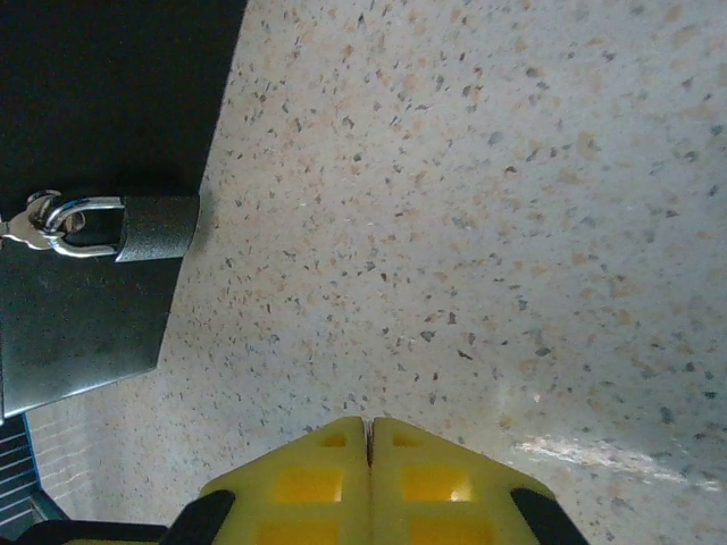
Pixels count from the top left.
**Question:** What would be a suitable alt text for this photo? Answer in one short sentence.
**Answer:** A dark padlock is attached to a black object on a pale speckled surface, with yellow gripper fingers in front.

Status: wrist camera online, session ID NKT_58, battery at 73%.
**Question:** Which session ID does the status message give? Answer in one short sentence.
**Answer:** The session ID is NKT_58.

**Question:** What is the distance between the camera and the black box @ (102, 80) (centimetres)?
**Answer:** 14 centimetres.

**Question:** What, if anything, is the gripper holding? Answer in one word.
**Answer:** Nothing

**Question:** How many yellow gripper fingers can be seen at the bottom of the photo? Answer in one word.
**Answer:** Two

